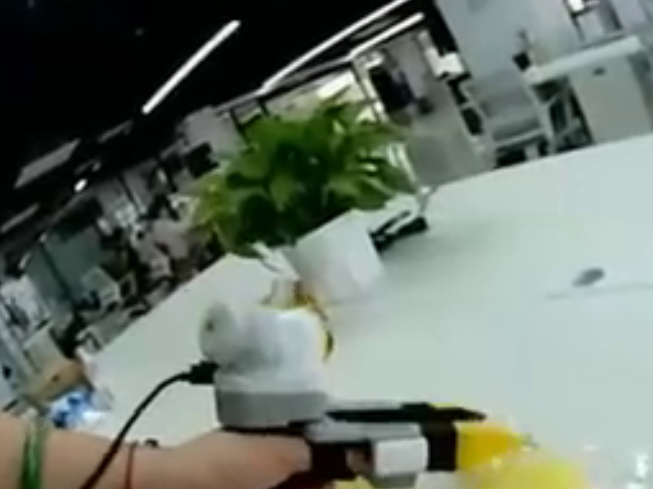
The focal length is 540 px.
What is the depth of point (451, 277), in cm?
78.2
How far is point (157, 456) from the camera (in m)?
0.296
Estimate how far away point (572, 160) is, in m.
1.051
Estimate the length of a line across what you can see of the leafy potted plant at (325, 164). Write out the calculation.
Real span: about 26.6 cm
Opposite edges: (281, 249), (356, 106)
Span in the image = sqrt((356 - 281)^2 + (249 - 106)^2) = 161 px
